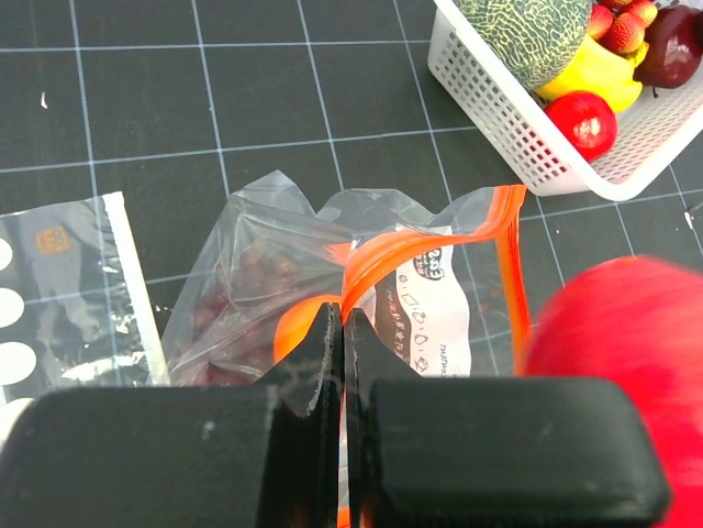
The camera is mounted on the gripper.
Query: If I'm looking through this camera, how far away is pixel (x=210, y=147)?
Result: roughly 15.0 in
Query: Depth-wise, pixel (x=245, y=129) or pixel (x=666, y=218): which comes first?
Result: pixel (x=245, y=129)
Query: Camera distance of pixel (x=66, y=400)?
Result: roughly 1.5 in
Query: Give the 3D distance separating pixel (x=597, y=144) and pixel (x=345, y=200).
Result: roughly 9.6 in
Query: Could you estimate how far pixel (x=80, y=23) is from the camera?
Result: roughly 14.9 in
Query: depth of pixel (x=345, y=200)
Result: roughly 15.8 in
